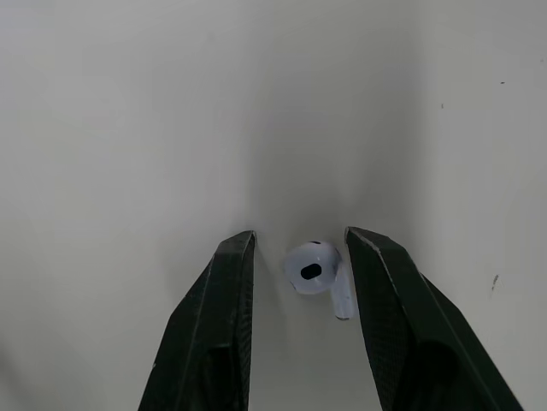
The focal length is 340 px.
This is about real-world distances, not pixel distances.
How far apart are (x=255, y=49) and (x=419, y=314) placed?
0.238 feet

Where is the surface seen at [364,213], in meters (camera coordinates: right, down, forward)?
(0.027, 0.002, 0.100)

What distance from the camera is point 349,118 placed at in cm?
9.2

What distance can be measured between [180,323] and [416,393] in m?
0.047

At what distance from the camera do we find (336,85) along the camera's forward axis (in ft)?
0.293

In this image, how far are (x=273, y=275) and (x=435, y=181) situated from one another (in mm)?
56

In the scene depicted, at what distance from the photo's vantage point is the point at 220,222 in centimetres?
9.9

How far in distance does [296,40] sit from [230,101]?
0.023 m

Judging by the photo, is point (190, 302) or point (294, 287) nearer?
point (190, 302)

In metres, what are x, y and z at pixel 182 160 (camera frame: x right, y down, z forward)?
(-0.026, -0.013, 0.094)

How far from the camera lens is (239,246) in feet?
0.262

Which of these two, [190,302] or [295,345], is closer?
[190,302]

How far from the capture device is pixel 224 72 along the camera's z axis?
0.287 ft

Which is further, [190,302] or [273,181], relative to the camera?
[273,181]

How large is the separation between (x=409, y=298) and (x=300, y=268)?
1.50 inches

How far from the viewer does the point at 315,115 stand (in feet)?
0.300

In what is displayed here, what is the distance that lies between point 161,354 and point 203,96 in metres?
0.063

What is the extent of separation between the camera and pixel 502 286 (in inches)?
4.31

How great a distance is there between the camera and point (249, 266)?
0.267 feet

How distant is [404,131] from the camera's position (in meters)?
0.094

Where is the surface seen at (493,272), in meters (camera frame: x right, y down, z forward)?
(0.071, 0.021, 0.108)
